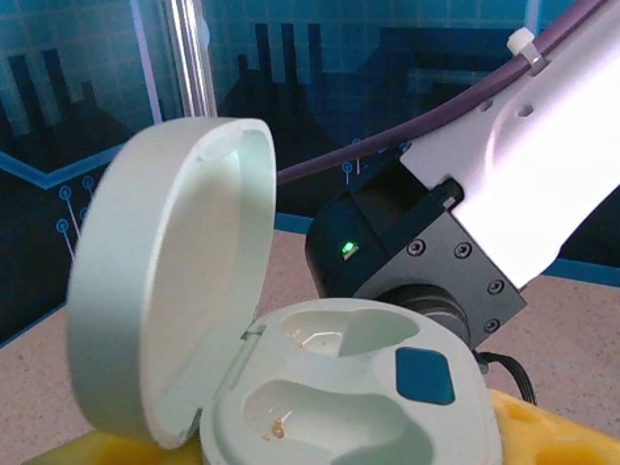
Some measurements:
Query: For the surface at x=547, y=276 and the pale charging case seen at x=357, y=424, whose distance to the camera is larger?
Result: The surface at x=547, y=276
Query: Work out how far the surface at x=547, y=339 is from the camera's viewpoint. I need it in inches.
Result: About 21.1 in
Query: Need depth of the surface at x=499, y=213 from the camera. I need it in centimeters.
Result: About 17.0 cm
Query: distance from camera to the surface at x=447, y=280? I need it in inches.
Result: About 6.9 in
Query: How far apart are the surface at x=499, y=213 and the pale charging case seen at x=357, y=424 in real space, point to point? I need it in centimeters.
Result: About 12.4 cm
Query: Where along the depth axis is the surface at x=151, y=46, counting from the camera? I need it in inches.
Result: About 30.0 in
